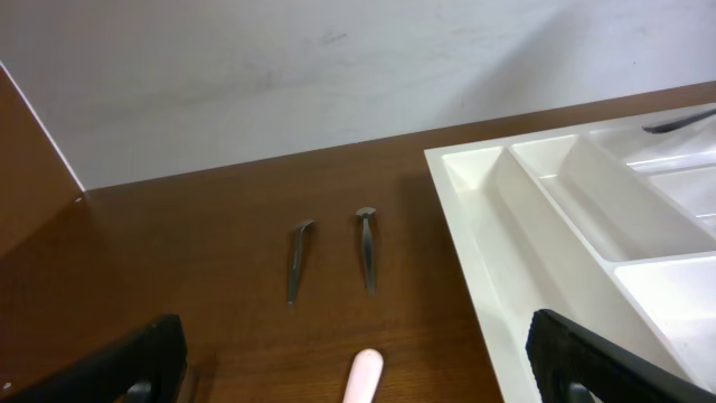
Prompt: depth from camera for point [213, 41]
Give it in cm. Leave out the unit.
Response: 54.1

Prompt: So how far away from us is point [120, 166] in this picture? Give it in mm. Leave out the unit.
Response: 641

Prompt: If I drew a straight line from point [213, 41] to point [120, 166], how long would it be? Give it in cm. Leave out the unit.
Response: 28.9

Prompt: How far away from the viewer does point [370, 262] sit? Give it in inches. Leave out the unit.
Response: 14.1

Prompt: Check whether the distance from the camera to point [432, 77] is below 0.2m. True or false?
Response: False.

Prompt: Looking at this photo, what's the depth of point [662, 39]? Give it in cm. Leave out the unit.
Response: 53.8

